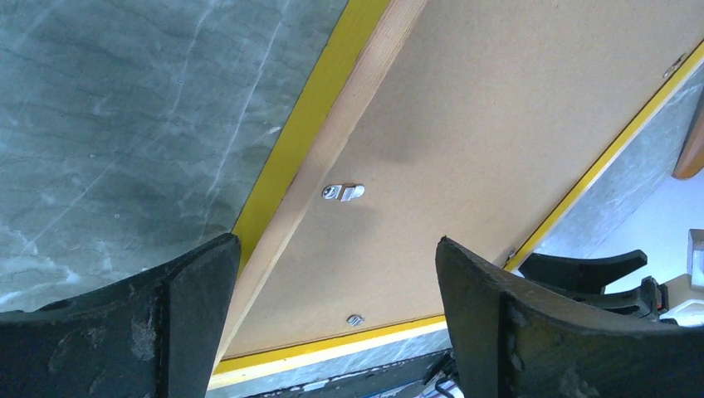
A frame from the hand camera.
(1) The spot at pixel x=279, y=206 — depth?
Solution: 5.9 in.
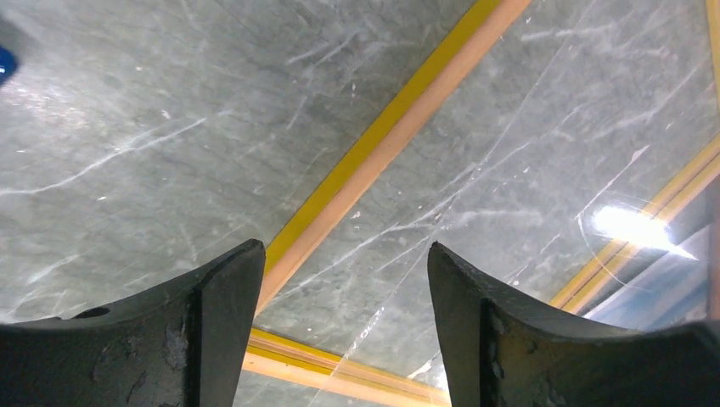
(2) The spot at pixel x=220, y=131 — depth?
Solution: 7.4 in.
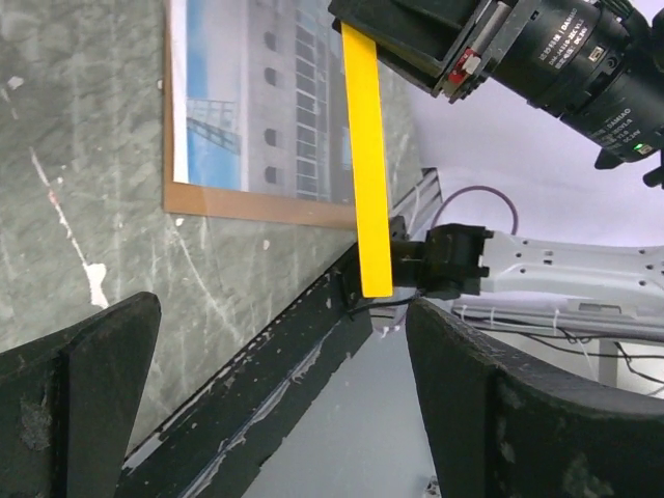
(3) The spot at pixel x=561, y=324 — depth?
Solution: 30.0 in.
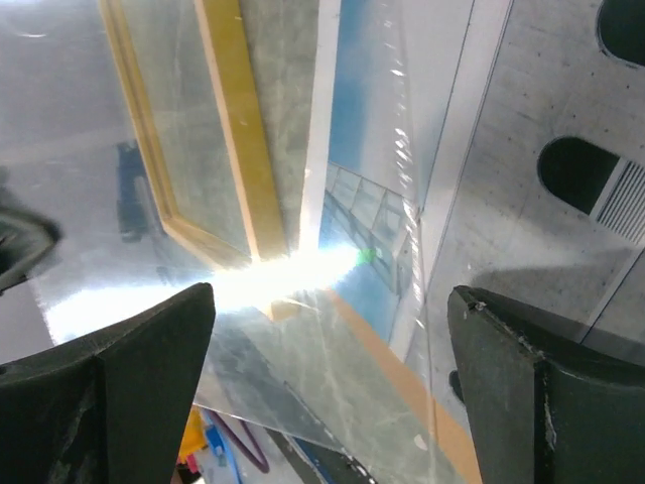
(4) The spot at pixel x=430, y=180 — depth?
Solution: 5.8 in.
